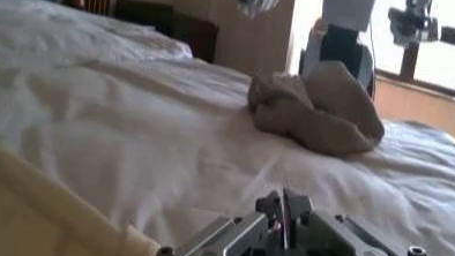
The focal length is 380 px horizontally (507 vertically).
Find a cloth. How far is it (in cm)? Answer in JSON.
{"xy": [340, 130], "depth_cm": 80.1}
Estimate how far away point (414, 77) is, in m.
4.089
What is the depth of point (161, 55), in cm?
130.0
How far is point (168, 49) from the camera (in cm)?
138.0
